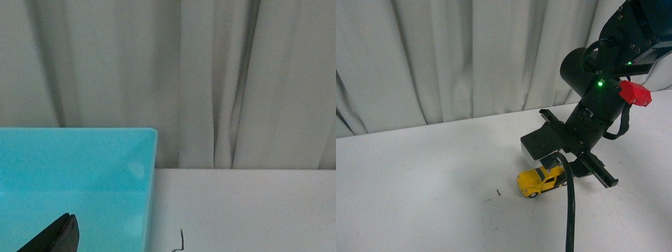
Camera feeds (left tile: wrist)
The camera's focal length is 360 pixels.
The side offset from the fingertips to the turquoise bin located at (7, 208) works out to 0.244 m left.
